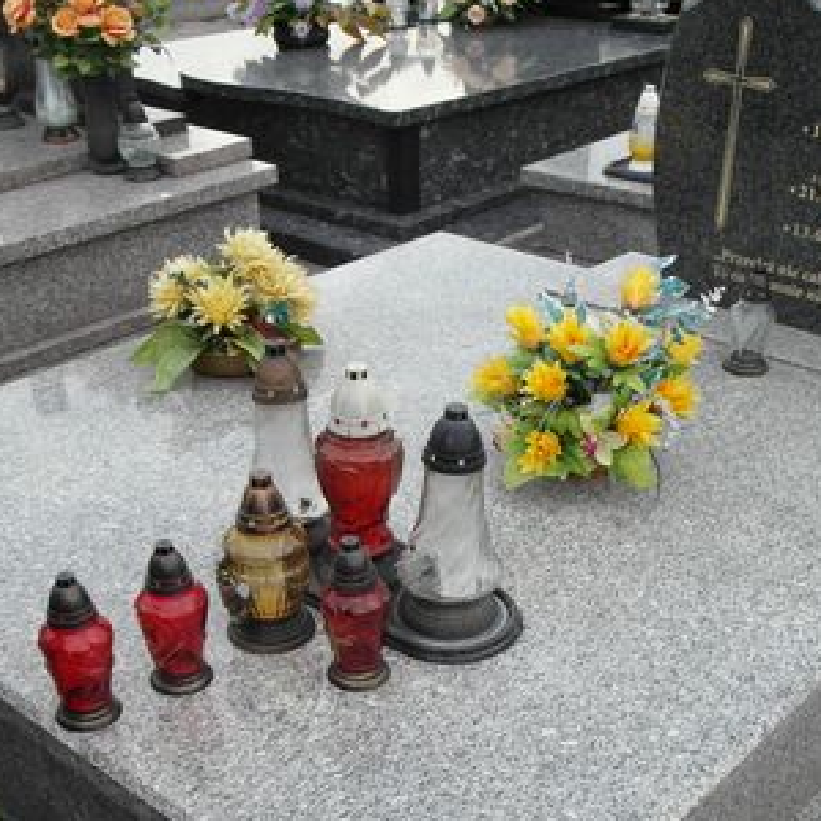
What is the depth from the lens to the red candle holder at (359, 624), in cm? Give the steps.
Opposite edges: (353, 537), (356, 692)
True span across the line of sight ≈ 21.9 cm
Apparent span = √((356 - 353)² + (692 - 537)²) = 155 px
Focal length ≈ 1210 px
Depth = focal length · true span / apparent span = 1210 · 21.9 / 155 = 171.0 cm
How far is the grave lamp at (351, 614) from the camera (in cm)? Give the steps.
Opposite edges: (354, 537), (354, 692)
True span across the line of sight ≈ 22.0 cm
Apparent span = 692 - 537 = 155 px
Depth = focal length · true span / apparent span = 1210 · 22.0 / 155 = 171.7 cm
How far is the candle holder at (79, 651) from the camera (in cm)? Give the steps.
Opposite edges: (68, 571), (85, 732)
True span across the line of sight ≈ 20.4 cm
Apparent span = √((85 - 68)² + (732 - 571)²) = 162 px
Depth = focal length · true span / apparent span = 1210 · 20.4 / 162 = 152.4 cm
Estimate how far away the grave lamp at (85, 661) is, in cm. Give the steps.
Opposite edges: (68, 571), (86, 732)
True span across the line of sight ≈ 20.4 cm
Apparent span = √((86 - 68)² + (732 - 571)²) = 162 px
Depth = focal length · true span / apparent span = 1210 · 20.4 / 162 = 152.4 cm
